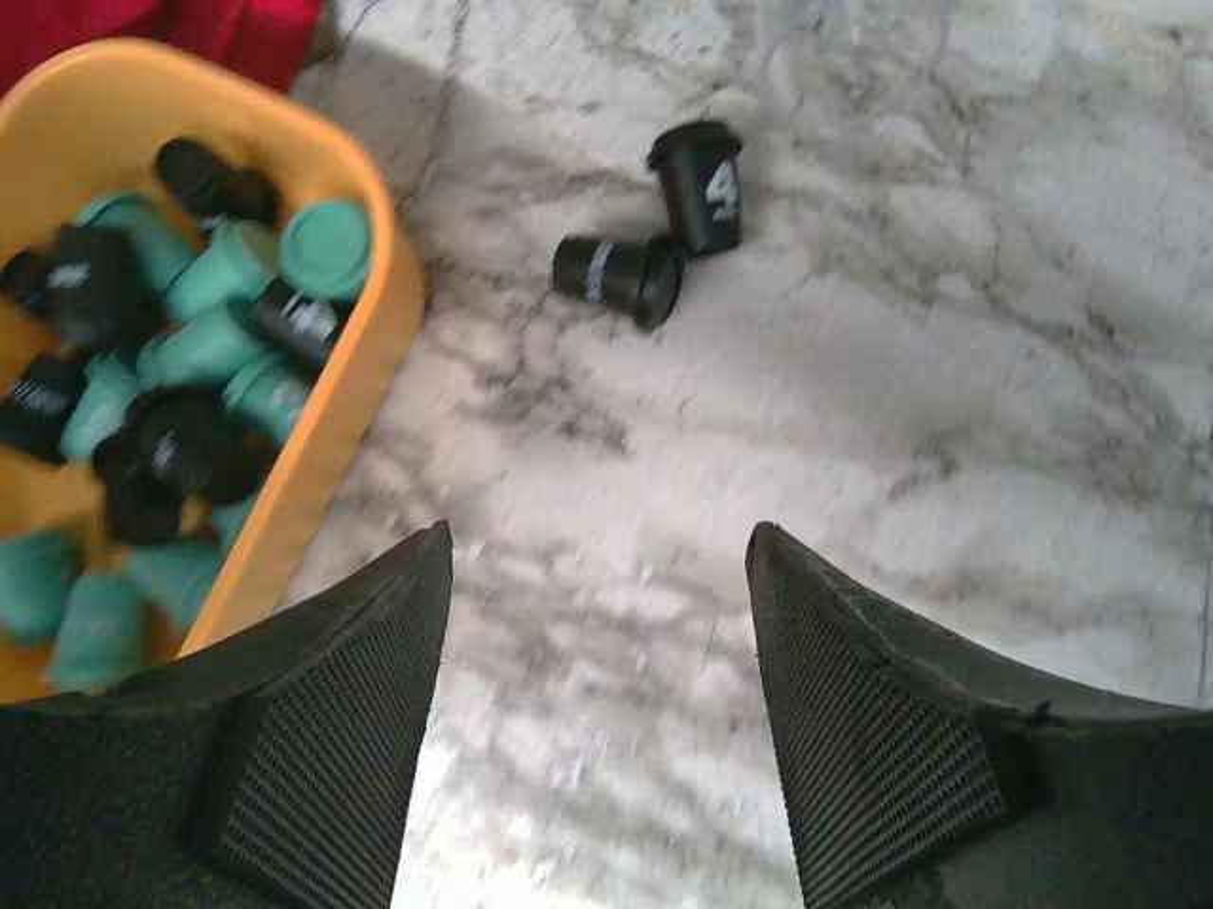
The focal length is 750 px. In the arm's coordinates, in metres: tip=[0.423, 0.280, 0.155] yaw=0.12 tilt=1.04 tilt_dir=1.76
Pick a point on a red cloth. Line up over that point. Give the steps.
Red cloth: pixel (258, 38)
Spot straight below the gripper: (644, 562)
Gap right in the image ≈ -0.160 m
Gap up in the image ≈ 0.224 m
Image right, in the arm's axes = (cos(yaw), sin(yaw)) = (cos(0.12), sin(0.12)) = (0.993, 0.120)
Image up, in the arm's axes = (-sin(yaw), cos(yaw)) = (-0.120, 0.993)
Move = gap right × image right + gap up × image up = -0.160 × (0.993, 0.120) + 0.224 × (-0.120, 0.993) = (-0.186, 0.203) m
Target = tip + move = (0.423, 0.280) + (-0.186, 0.203) = (0.237, 0.483) m
Distance to move = √((-0.186)² + 0.203²) = 0.275 m
Already lined up (within 0.02 m)? 0.275 ≥ 0.02, so no
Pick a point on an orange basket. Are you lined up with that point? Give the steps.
Orange basket: pixel (86, 122)
Spot straight below the gripper: (644, 562)
Gap right in the image ≈ -0.197 m
Gap up in the image ≈ 0.160 m
Image right, in the arm's axes = (cos(yaw), sin(yaw)) = (cos(0.12), sin(0.12)) = (0.993, 0.120)
Image up, in the arm's axes = (-sin(yaw), cos(yaw)) = (-0.120, 0.993)
Move = gap right × image right + gap up × image up = -0.197 × (0.993, 0.120) + 0.160 × (-0.120, 0.993) = (-0.215, 0.135) m
Target = tip + move = (0.423, 0.280) + (-0.215, 0.135) = (0.208, 0.415) m
Distance to move = √((-0.215)² + 0.135²) = 0.254 m
Lined up (within 0.02 m)? 0.254 ≥ 0.02, so no
